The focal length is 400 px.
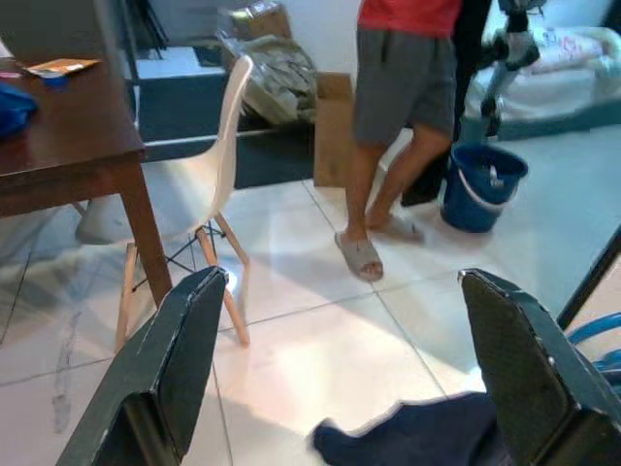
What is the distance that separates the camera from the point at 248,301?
1.244 m

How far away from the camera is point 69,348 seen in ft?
3.605

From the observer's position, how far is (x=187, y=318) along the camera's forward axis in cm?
8.1

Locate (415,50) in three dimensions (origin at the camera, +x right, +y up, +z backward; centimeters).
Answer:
(28.4, 49.7, -108.4)

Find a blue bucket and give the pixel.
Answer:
(481, 184)

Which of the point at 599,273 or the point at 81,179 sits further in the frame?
the point at 599,273

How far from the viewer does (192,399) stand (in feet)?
0.259

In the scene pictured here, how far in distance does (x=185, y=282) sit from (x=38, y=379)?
47.53 inches

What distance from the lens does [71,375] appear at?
1035 millimetres

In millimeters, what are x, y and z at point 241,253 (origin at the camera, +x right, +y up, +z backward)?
(-238, -74, -1321)

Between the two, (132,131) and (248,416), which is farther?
(248,416)

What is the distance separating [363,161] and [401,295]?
1.495 feet

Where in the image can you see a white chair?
(217, 184)

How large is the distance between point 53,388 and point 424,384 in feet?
3.142

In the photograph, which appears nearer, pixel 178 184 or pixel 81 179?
pixel 81 179

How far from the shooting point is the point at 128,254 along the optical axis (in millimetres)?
1043

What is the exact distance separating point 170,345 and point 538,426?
0.072 metres

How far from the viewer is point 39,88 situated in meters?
0.844

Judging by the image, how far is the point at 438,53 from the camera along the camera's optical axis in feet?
3.643
